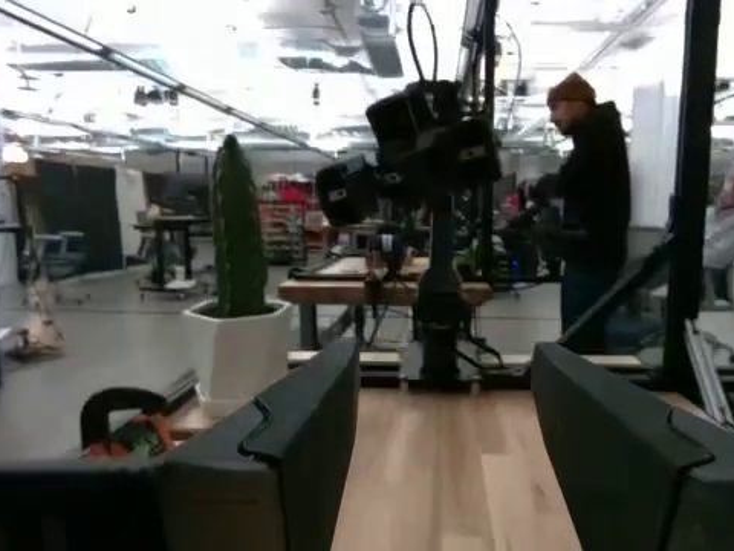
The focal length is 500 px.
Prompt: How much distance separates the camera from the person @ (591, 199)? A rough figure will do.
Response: I'd estimate 1.7 m.

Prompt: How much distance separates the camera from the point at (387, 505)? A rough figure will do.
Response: The point at (387, 505) sits about 0.5 m away.

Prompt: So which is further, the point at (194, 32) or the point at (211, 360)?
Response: the point at (194, 32)

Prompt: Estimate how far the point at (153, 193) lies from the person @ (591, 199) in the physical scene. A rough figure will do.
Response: Around 5.4 m.

